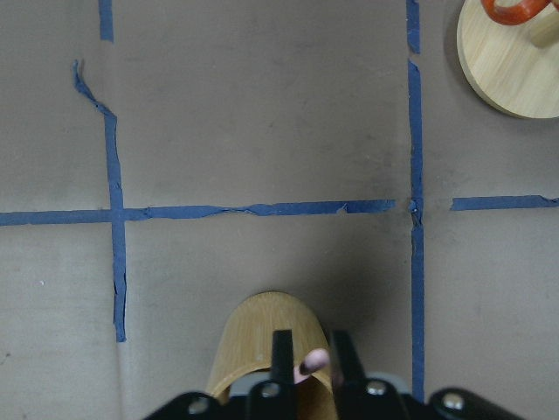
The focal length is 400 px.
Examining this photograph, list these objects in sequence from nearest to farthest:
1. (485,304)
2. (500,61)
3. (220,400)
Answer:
(220,400), (500,61), (485,304)

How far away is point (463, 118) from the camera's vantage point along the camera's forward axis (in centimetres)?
31.7

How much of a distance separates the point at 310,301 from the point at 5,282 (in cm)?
24.2

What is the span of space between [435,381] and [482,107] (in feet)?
0.734

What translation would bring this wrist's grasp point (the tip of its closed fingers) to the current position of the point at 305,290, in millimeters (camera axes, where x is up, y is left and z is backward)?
(-6, -6, -163)

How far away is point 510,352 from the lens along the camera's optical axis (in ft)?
1.078

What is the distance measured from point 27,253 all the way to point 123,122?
0.421ft

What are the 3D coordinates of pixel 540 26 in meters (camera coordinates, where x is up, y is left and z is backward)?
(0.132, -0.186, -0.292)

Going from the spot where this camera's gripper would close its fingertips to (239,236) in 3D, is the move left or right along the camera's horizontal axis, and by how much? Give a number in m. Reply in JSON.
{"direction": "left", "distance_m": 0.046}

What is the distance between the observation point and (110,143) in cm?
31.3

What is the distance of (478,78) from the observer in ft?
0.998

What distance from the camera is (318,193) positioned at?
0.318 meters

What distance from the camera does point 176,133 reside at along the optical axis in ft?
1.027

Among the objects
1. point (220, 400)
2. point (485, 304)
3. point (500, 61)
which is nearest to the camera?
point (220, 400)

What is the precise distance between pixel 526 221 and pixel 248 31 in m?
0.266

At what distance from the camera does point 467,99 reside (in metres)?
0.316

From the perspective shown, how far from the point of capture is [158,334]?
1.056 feet

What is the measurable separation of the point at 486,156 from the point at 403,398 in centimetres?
26.0

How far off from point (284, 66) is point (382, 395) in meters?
0.259

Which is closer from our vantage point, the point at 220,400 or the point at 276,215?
the point at 220,400

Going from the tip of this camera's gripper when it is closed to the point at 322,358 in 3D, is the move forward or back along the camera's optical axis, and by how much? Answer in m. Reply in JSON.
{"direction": "back", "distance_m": 0.020}

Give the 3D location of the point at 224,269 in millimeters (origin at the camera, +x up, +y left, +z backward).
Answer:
(-49, 48, -320)

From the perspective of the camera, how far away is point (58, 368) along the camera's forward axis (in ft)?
1.056

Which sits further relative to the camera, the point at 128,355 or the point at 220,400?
the point at 128,355

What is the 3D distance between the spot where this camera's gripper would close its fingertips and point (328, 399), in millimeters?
106

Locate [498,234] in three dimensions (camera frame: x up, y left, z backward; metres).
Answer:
(-0.021, -0.171, -0.323)
